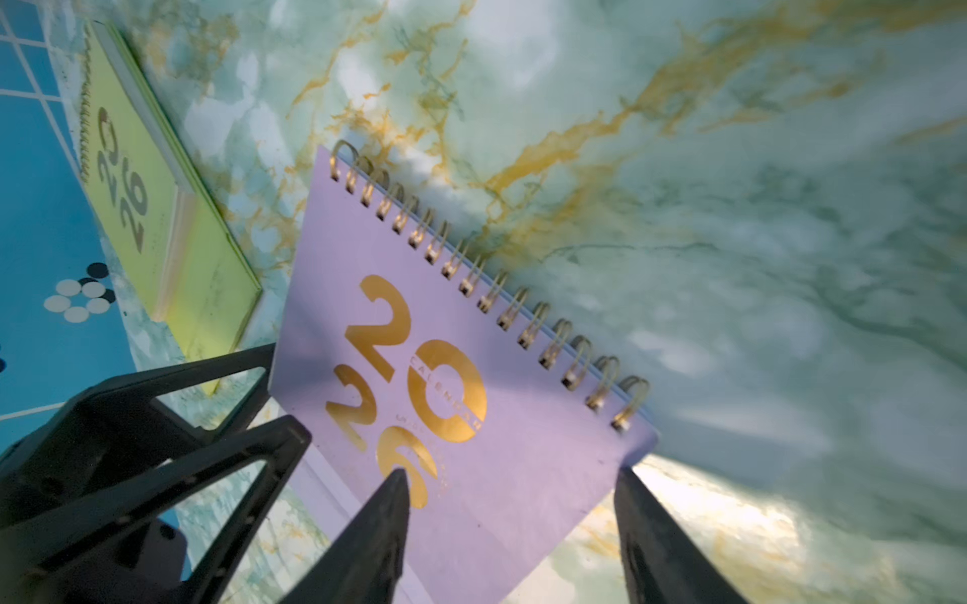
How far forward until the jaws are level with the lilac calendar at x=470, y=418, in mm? 27 mm.
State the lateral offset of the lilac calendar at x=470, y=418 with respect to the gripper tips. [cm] Left 1.2 cm.
